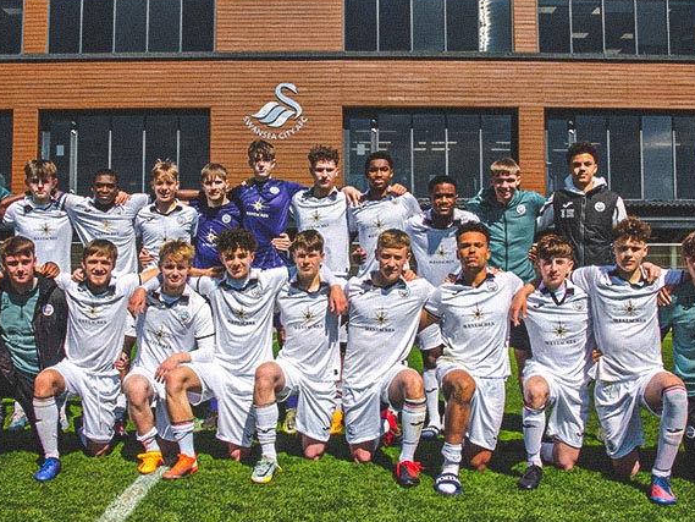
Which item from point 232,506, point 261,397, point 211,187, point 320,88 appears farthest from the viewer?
point 320,88

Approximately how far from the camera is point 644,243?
166 inches

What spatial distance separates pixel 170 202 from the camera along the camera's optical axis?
5.76 metres

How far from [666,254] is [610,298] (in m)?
11.2

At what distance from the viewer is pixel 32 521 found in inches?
135

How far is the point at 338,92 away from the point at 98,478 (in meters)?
16.7

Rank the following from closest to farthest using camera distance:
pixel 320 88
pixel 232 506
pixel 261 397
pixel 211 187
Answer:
pixel 232 506
pixel 261 397
pixel 211 187
pixel 320 88

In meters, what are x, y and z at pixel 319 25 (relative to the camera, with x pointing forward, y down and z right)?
(19.31, -6.94, -0.82)

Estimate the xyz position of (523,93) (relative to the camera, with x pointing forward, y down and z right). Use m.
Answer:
(19.48, -5.00, 5.26)

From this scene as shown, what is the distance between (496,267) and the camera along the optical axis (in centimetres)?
540

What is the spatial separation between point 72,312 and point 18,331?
14.6 inches

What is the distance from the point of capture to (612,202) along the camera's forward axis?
5.18m

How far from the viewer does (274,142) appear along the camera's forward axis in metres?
19.5

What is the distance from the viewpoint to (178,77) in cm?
1958

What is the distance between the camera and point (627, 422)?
4.08 m

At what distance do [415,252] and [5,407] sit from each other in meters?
3.84

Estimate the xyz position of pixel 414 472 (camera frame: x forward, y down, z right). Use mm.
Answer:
(4003, 1293, 412)

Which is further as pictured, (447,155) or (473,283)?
(447,155)

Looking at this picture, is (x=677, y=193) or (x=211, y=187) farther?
(x=677, y=193)

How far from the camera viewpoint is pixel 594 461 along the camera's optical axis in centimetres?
446

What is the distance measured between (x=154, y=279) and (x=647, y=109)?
62.0ft

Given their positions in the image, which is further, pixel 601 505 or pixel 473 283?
pixel 473 283

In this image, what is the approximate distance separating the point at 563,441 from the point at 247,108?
664 inches
